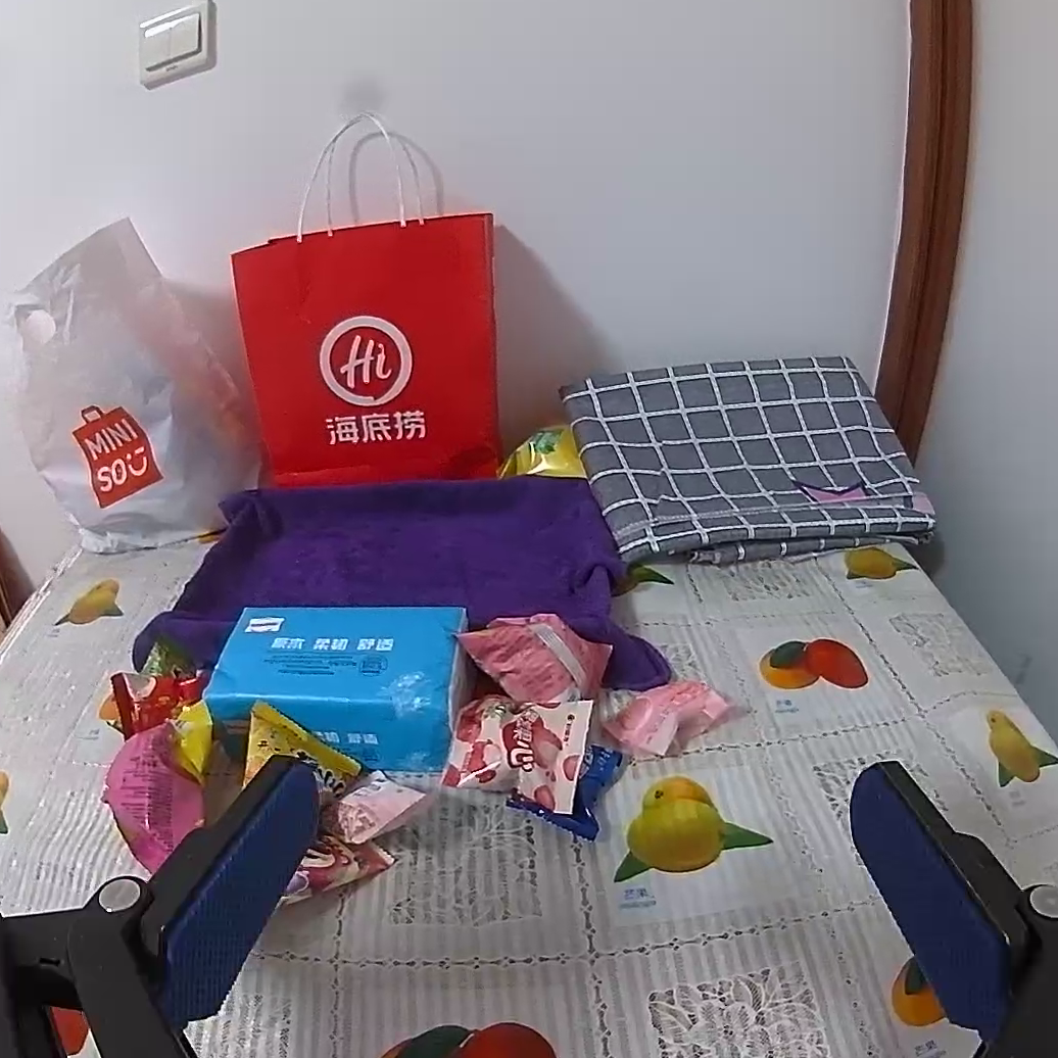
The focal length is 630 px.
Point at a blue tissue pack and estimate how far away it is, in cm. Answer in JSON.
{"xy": [377, 682], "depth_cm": 32.7}
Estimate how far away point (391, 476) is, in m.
0.570
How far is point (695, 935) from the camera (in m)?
0.267
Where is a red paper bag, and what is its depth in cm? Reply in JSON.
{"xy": [366, 323], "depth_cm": 47.9}
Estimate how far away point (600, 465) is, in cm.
55.3
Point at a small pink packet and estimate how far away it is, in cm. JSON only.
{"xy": [661, 719], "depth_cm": 35.9}
